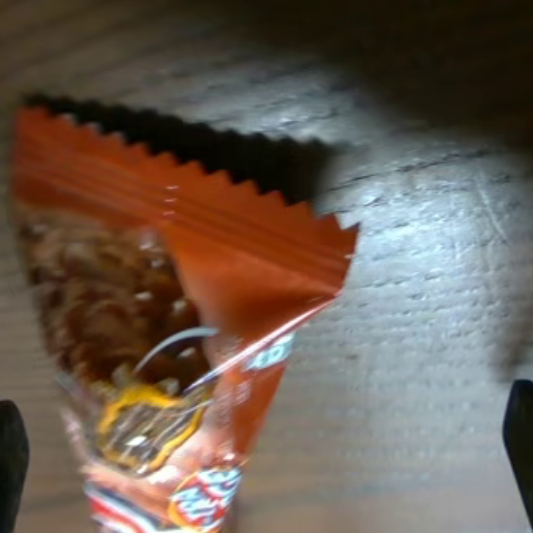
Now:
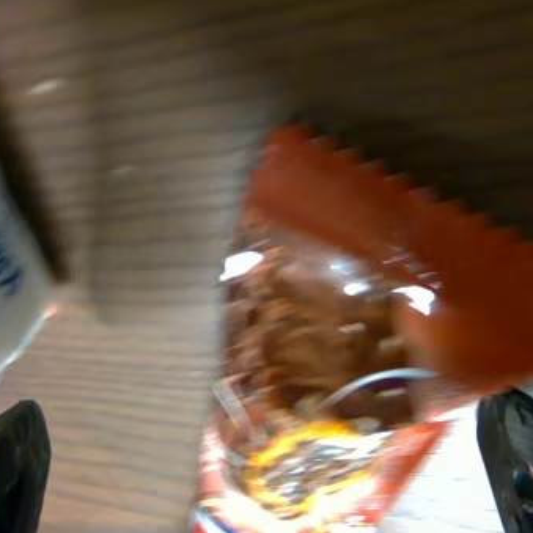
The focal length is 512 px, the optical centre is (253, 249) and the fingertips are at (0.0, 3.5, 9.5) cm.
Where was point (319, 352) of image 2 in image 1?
[122, 322]
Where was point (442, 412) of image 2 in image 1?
[236, 362]
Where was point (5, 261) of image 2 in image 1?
out of view
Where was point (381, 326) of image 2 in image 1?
[166, 290]
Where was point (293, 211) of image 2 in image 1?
[61, 189]
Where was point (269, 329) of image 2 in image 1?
[71, 308]
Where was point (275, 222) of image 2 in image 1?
[48, 204]
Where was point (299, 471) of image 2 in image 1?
[134, 433]
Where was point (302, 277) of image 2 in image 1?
[88, 254]
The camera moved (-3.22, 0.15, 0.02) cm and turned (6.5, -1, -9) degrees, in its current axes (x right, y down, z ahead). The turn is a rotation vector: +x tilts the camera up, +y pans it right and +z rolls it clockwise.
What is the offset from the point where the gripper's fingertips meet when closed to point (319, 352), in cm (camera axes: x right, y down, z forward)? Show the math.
In image 1: (122, 322)
Lens distortion: small
Without the rotation = (122, 322) rotated by (-6.5, 1, 9) degrees = (114, 360)
Parallax in x = 114 − 319 = -205 px
Pixels from centre = 114 − 253 = -139 px
Depth = (focal length × move right − pixels from centre × move ahead) ÷ parallax = (512 × (-3.22) − (-139) × 0.02) ÷ (-205) = (-1648.64 − (-2.78)) ÷ (-205) = -1645.86 ÷ (-205) = 8.0 cm
Right of the camera = (x − centre x) × depth ÷ focal length = (319 − 253) × 8.0 ÷ 512 = 1.0 cm
Down from the camera = (y − centre y) × depth ÷ focal length = (352 − 249) × 8.0 ÷ 512 = 1.6 cm
Offset = (right, down, depth) − fingertips = (1.0, 1.6, 8.0) − (0.0, 3.5, 9.5) = (1.0, -1.9, -1.5) cm
Between the fingers? no
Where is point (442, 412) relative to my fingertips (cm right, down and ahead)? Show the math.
In image 1: (236, 362)
Lens distortion: small
Without the rotation = (236, 362) rotated by (-6.5, 1, 9) degrees = (222, 421)
Parallax in x = 222 − 442 = -220 px
Pixels from centre = 222 − 253 = -31 px
Depth = (focal length × move right − pixels from centre × move ahead) ÷ parallax = (512 × (-3.22) − (-31) × 0.02) ÷ (-220) = (-1648.64 − (-0.62)) ÷ (-220) = -1648.02 ÷ (-220) = 7.5 cm
Right of the camera = (x − centre x) × depth ÷ focal length = (442 − 253) × 7.5 ÷ 512 = 2.8 cm
Down from the camera = (y − centre y) × depth ÷ focal length = (412 − 249) × 7.5 ÷ 512 = 2.4 cm
Offset = (right, down, depth) − fingertips = (2.8, 2.4, 7.5) − (0.0, 3.5, 9.5) = (2.8, -1.1, -2.0) cm
Between the fingers? no
